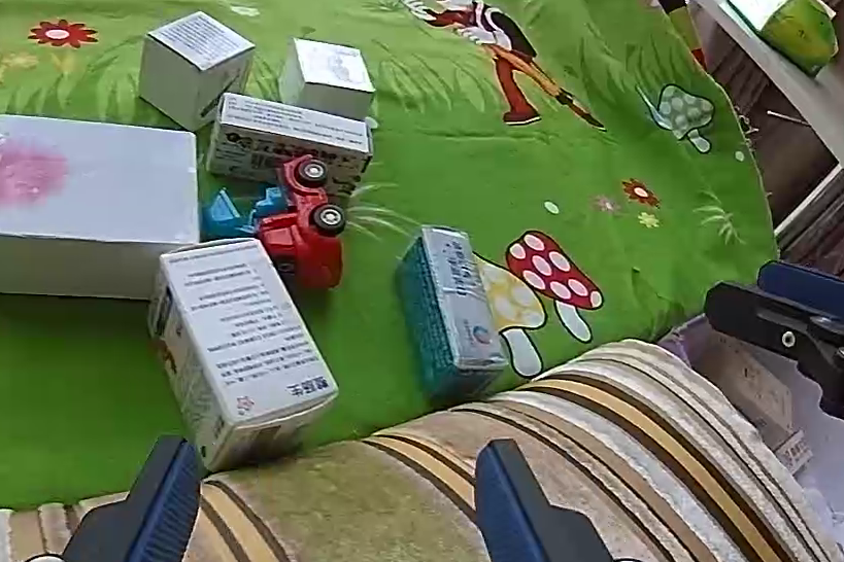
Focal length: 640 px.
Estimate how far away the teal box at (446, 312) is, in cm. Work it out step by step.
Real size ≈ 3.7 cm
Edge pixels: (405, 323), (488, 301)
Apparent size = √((488 − 405)² + (323 − 301)²) = 86 px
Distance from the camera = focal length × real size / apparent size = 640 × 3.7 / 86 = 27.5 cm
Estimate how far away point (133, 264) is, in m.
0.225
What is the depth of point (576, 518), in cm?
9.0
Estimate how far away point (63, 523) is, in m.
0.150
